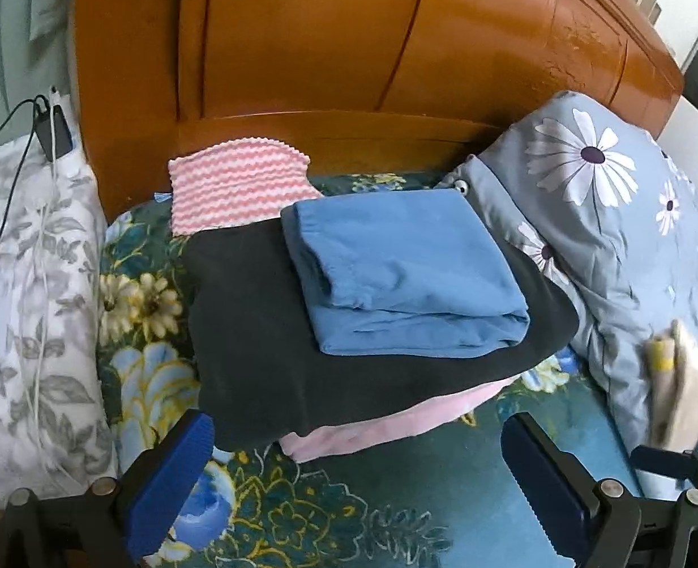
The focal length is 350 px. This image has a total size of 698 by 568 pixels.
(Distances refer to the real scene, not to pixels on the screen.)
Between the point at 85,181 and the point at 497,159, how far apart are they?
2.027 ft

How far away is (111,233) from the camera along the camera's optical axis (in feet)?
1.22

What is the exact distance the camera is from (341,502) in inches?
11.01

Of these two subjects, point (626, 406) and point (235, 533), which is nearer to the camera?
point (235, 533)

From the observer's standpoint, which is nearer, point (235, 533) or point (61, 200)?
point (235, 533)

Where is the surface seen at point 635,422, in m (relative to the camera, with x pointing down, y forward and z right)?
(0.197, 0.352, 0.424)

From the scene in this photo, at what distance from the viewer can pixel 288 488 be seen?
0.28 m

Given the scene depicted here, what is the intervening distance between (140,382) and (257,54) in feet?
1.24

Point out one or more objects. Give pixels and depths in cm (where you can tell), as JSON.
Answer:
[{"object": "dark garment", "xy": [257, 342], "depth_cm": 22.6}, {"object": "teal floral bedspread", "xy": [376, 551], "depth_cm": 25.4}, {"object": "pink garment", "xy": [376, 423]}, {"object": "folded blue garment", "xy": [406, 274], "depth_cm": 25.6}, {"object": "grey flowered quilt", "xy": [620, 228], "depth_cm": 42.1}, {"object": "beige garment", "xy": [684, 393]}]

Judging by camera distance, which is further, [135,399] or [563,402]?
[563,402]

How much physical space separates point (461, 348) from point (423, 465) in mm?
134

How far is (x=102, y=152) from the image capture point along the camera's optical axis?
331 millimetres

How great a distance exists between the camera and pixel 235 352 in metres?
0.21

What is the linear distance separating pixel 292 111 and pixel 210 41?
0.516 feet

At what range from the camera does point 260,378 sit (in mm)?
214

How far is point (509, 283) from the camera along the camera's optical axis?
314 mm

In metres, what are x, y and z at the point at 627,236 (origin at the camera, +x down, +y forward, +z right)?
(-0.085, 0.425, 0.448)

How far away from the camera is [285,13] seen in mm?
298
